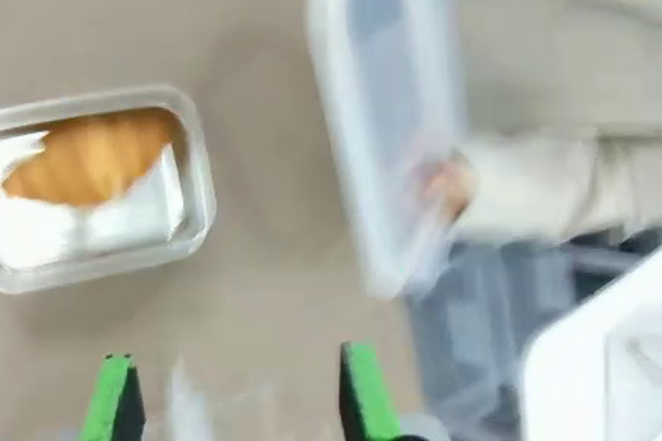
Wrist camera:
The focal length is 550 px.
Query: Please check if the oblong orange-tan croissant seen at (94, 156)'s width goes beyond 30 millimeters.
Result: yes
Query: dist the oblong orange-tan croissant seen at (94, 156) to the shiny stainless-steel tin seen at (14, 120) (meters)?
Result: My estimate is 0.072 meters.
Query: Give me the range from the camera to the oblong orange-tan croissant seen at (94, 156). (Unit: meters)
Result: About 0.400 meters from the camera.
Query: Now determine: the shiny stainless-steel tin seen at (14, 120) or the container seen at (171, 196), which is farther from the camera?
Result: The container is further away.
